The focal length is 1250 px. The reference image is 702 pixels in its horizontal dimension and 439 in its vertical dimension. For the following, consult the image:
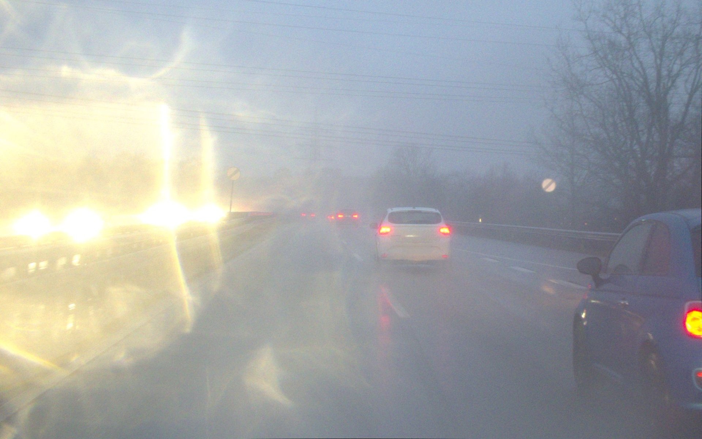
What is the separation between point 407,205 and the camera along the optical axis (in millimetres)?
27339

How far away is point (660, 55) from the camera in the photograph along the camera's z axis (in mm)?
26908

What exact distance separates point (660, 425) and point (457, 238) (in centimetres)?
2057

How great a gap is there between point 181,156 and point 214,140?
1.54 m

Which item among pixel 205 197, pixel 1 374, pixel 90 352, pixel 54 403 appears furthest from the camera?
pixel 205 197

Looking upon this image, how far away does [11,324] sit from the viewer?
522 inches

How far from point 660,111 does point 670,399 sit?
2104 cm

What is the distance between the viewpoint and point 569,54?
176ft

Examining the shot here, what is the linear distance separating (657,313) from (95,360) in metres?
6.72

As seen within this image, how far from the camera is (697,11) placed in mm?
26418

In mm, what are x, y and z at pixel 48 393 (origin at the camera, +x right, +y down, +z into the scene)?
(-2394, 1411, 9986)

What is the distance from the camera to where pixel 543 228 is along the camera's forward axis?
54.2 meters

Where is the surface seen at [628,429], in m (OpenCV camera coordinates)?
(1.50, 1.14, 6.72)

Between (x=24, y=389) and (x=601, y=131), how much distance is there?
4569 centimetres

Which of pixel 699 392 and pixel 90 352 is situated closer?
pixel 699 392

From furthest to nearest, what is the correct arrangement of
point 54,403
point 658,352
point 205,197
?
1. point 205,197
2. point 54,403
3. point 658,352

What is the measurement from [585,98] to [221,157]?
51.8ft

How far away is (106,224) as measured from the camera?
38853mm

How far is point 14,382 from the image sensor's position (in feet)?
34.0

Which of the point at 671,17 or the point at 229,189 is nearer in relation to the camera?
the point at 671,17

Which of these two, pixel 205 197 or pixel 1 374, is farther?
pixel 205 197

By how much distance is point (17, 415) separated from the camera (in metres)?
9.04

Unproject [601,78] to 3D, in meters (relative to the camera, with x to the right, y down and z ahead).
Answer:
(10.77, -5.80, 53.42)
